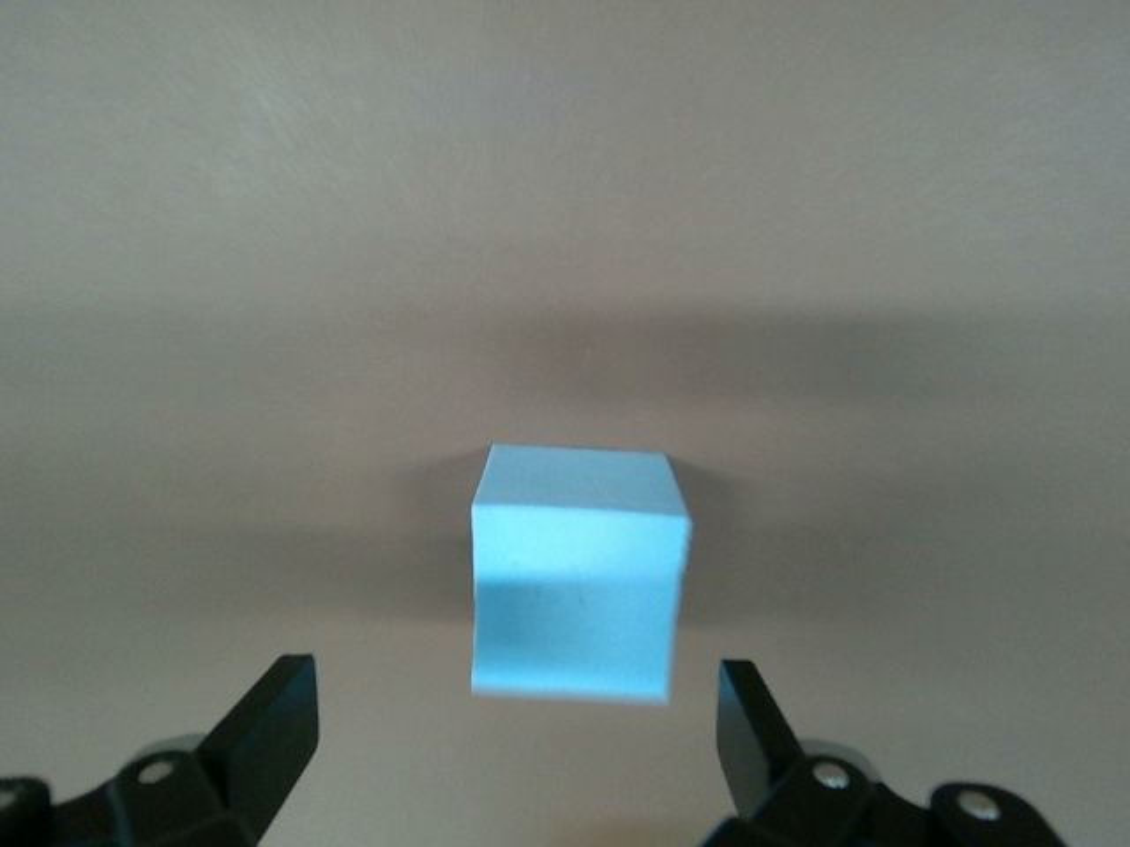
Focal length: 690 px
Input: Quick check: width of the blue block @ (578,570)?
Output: 6.0 centimeters.
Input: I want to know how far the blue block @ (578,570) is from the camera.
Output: 19.5 centimeters.
